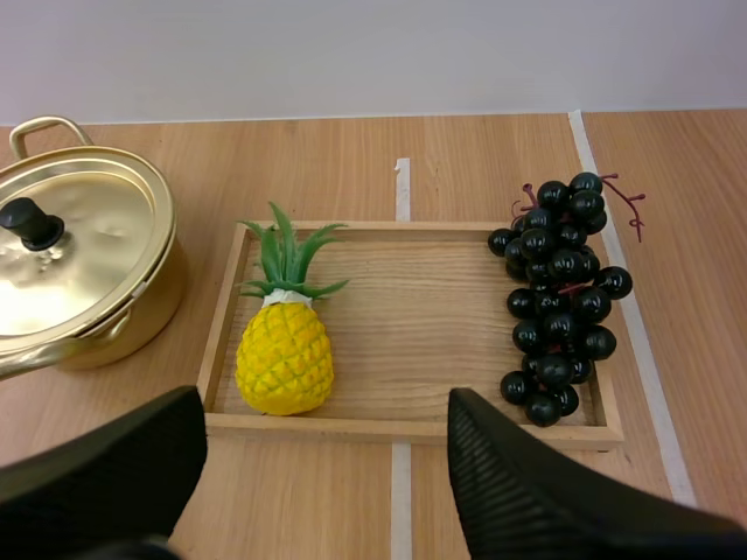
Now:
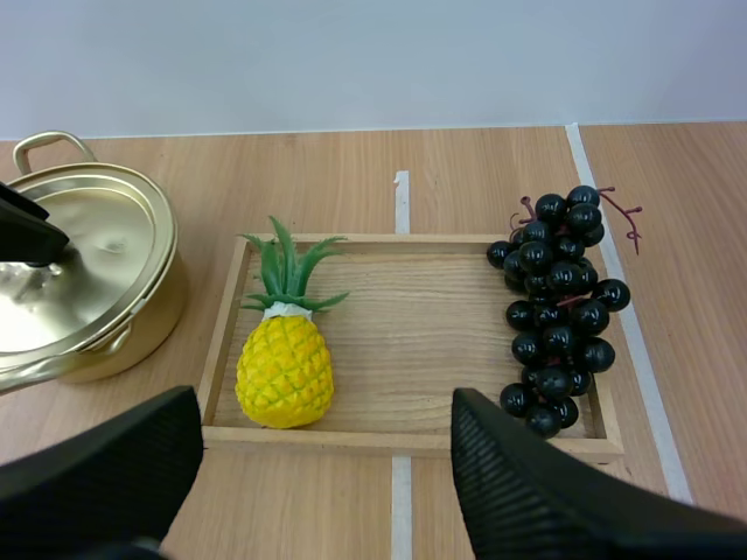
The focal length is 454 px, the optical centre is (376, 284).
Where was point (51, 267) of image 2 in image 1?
[51, 251]
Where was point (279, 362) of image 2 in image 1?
[279, 348]
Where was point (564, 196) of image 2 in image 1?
[566, 183]
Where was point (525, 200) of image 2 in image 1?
[527, 187]
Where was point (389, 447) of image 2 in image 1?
[389, 434]
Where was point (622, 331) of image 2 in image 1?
[623, 319]
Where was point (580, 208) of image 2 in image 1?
[583, 195]
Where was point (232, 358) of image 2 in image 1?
[232, 345]
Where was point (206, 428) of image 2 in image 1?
[207, 416]
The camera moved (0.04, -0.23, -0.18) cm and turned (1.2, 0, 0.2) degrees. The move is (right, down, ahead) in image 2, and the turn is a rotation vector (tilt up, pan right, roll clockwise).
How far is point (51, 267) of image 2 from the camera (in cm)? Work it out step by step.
In image 1: (51, 251)
Lens distortion: small
Without the rotation = (51, 251) rotated by (-1.2, 0, -0.2) degrees = (51, 262)
Disparity in y = 262 - 267 = -5 px, too small to triangulate
Estimated depth ≈ 28.9 cm
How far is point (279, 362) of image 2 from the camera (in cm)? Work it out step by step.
In image 1: (279, 348)
Lens distortion: small
Without the rotation = (279, 348) rotated by (-1.2, 0, -0.2) degrees = (279, 358)
Disparity in y = 358 - 362 = -4 px, too small to triangulate
Estimated depth ≈ 25.3 cm
